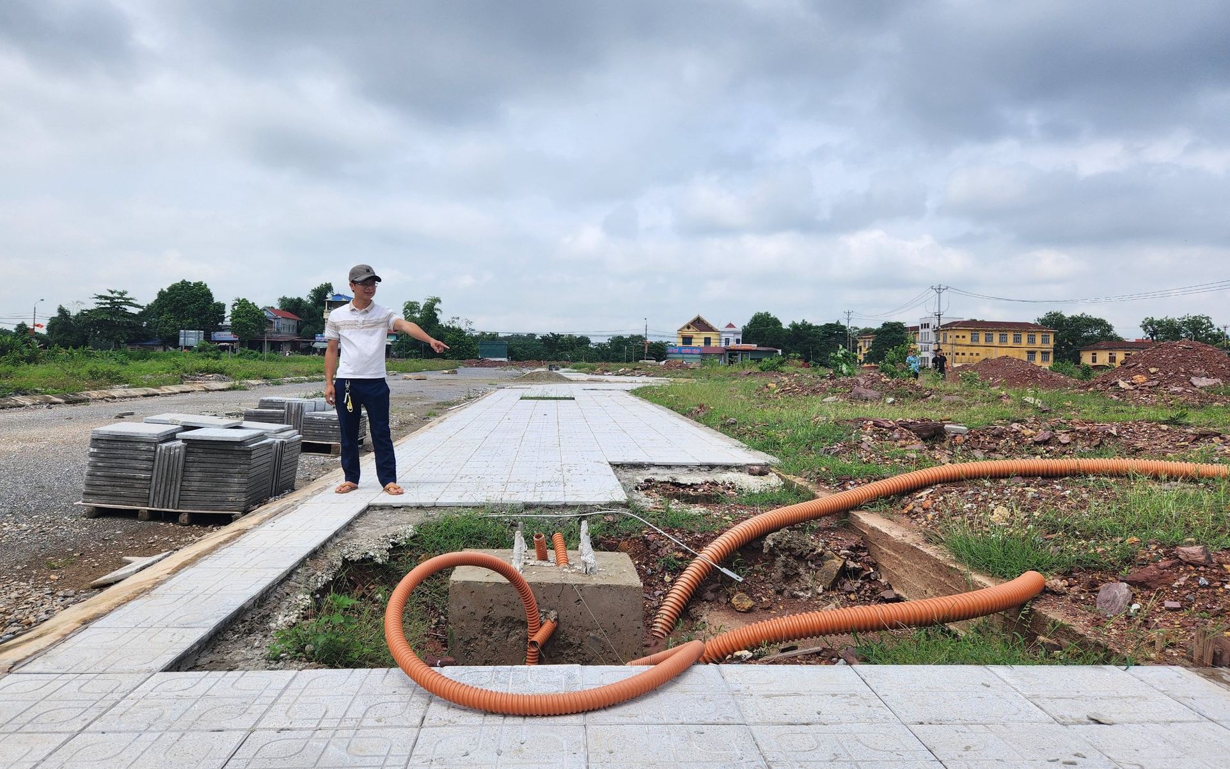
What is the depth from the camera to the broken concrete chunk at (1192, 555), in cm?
291.8
